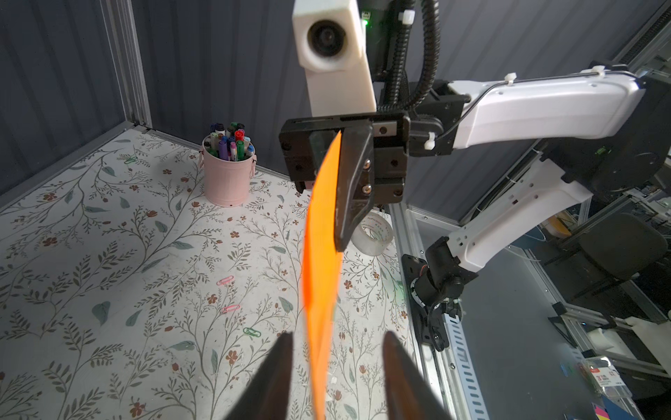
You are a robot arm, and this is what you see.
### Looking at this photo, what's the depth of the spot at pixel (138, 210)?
Approx. 0.44 meters.

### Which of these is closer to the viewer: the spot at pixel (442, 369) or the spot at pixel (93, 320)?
The spot at pixel (93, 320).

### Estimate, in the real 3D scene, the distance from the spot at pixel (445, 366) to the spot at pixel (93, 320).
Approx. 0.56 meters.

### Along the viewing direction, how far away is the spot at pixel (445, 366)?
Approx. 0.44 meters.

